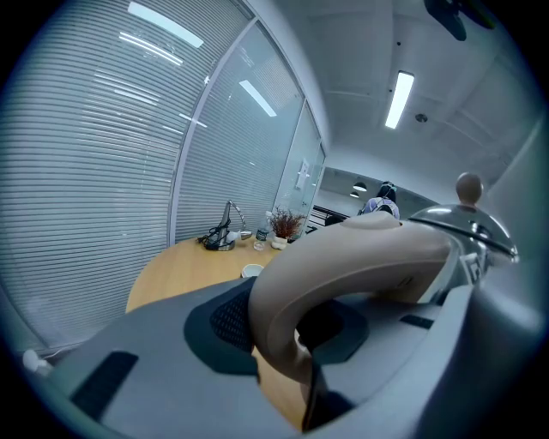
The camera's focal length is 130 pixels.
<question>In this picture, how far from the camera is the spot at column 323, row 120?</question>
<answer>Close to 80.0 inches.</answer>
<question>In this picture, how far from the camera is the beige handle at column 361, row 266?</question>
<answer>Close to 2.1 inches.</answer>
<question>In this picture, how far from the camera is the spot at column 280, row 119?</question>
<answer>Close to 41.9 inches.</answer>
